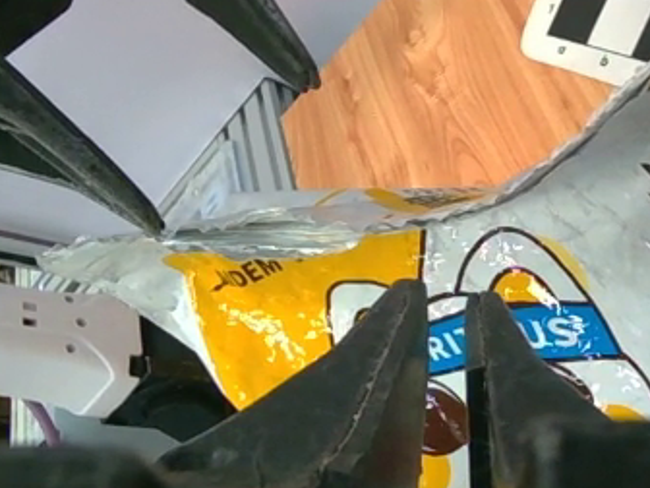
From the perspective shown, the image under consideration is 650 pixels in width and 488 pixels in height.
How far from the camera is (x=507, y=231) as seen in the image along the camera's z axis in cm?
21.5

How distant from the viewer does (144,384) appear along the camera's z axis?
0.542 metres

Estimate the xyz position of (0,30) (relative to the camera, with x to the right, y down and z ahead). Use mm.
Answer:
(-90, -61, 252)

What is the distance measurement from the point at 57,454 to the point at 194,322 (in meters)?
0.262

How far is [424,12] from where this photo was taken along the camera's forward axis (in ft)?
2.078

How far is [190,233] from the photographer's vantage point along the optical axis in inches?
11.52

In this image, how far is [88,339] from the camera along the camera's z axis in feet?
1.731

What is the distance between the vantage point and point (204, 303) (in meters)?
0.292

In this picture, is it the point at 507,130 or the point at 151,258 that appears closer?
the point at 151,258

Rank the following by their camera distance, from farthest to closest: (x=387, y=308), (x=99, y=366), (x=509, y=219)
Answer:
(x=99, y=366)
(x=509, y=219)
(x=387, y=308)

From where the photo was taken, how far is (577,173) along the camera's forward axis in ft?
0.613

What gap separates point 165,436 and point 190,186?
0.373 meters

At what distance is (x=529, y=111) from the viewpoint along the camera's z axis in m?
0.519

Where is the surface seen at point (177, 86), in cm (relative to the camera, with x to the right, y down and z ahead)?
(-13.4, -14.8, 80.3)

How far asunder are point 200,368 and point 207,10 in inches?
13.73

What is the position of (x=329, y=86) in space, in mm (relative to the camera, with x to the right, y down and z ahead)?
(6, -136, 720)

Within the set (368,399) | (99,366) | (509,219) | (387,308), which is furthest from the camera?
(99,366)

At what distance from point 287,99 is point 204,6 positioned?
0.566 m

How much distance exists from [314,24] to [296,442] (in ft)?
2.341

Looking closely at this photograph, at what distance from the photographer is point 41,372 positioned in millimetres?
513

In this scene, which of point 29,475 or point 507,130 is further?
point 507,130

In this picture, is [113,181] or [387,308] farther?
[113,181]

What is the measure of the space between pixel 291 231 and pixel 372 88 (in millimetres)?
418
